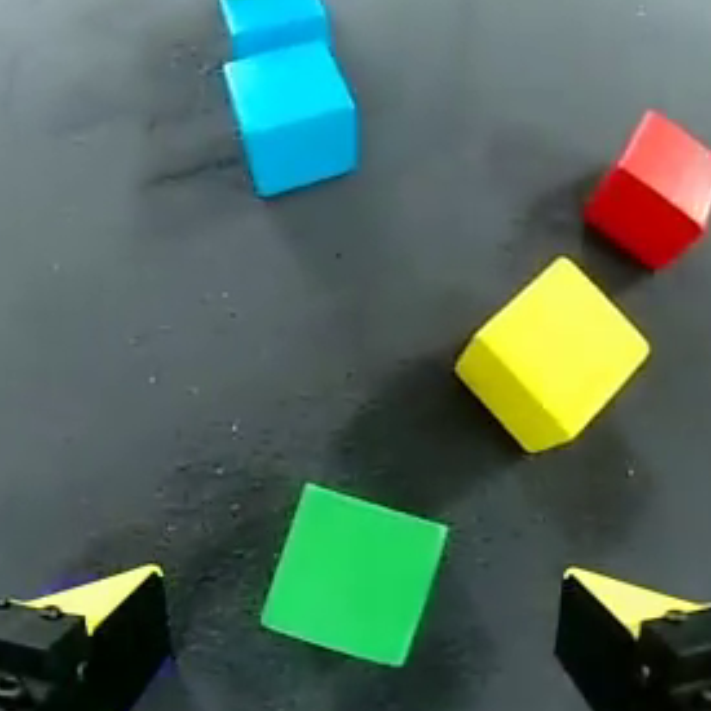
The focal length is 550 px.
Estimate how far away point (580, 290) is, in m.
0.118
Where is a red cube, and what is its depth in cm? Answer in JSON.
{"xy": [655, 200], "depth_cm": 12.8}
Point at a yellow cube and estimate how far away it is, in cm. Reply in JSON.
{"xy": [546, 365], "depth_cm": 11.3}
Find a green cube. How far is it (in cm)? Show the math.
Pixel: (355, 562)
Edge pixels: (283, 554), (424, 598)
Span in the image = sqrt((424 - 283)^2 + (598 - 554)^2) = 148 px
Actual span ≈ 2.9 cm
Distance from the camera = focal length * actual span / span in the image = 550 * 2.9 / 148 = 10.8 cm
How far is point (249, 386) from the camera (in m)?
0.142
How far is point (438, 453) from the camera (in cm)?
13.9
